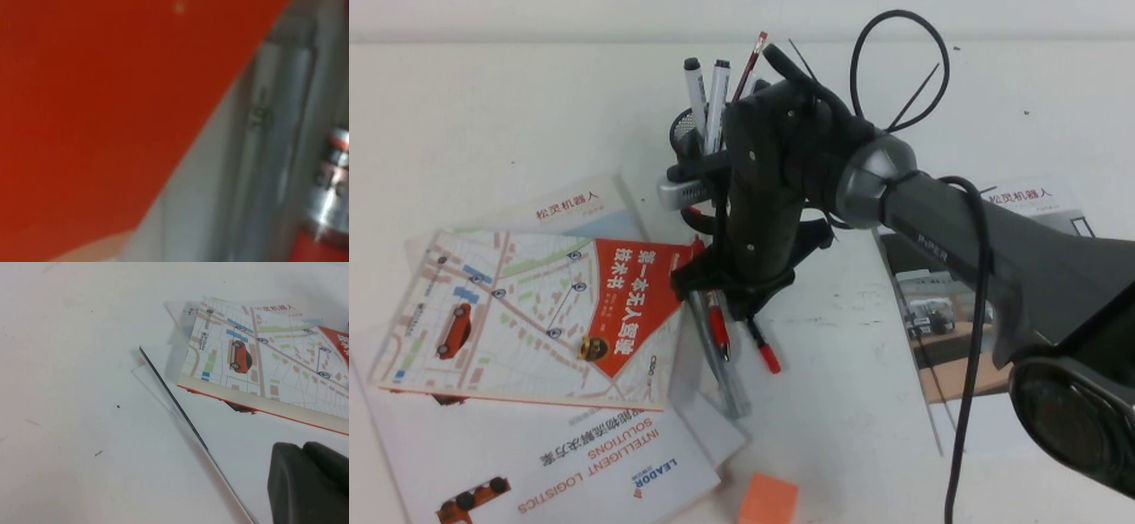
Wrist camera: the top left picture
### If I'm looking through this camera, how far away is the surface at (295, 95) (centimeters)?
Its depth is about 10.7 centimeters.

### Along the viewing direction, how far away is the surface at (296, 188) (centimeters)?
11.4 centimeters from the camera.

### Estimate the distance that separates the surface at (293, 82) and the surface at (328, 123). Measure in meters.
Straight line: 0.010 meters.

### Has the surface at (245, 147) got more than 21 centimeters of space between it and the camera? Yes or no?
No.

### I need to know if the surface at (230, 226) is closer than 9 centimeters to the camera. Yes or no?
No.

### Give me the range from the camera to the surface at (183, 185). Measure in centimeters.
Somewhere near 11.4 centimeters.

